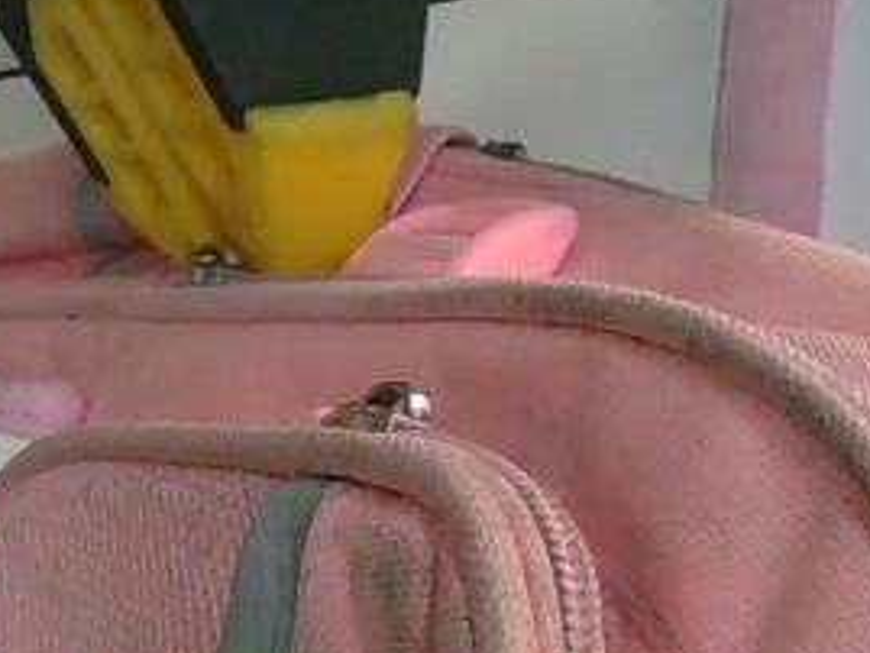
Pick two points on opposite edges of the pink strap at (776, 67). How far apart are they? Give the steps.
Real span ≈ 2.5 cm
Edges: (724, 63), (830, 73)
Apparent span = √((830 - 724)² + (73 - 63)²) = 106 px
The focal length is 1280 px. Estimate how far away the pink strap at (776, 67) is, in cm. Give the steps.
Depth = focal length · real span / apparent span = 1280 · 2.5 / 106 = 30.2 cm
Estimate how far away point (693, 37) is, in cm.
31.0
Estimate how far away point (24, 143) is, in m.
0.392
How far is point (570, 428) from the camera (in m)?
0.136
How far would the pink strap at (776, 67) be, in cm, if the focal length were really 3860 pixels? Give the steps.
Depth = focal length · real span / apparent span = 3860 · 2.5 / 106 = 91.0 cm
